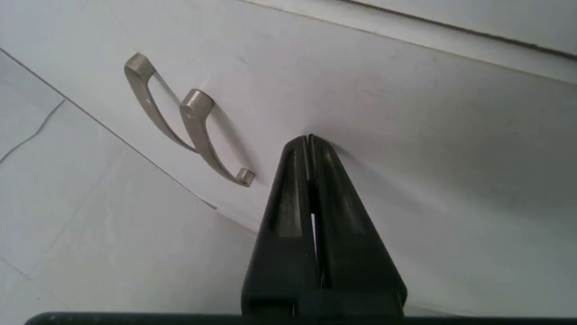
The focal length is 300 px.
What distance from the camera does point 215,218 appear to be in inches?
31.33

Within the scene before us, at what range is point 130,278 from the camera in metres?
0.78

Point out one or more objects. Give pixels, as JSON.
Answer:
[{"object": "handles", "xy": [200, 132]}]

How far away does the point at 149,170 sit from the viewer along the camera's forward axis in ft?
2.88

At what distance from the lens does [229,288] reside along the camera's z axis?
71.8cm

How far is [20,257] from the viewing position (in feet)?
2.82

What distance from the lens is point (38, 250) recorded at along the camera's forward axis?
33.69 inches

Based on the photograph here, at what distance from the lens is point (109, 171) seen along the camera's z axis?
0.91 m

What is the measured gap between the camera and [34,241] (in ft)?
2.84
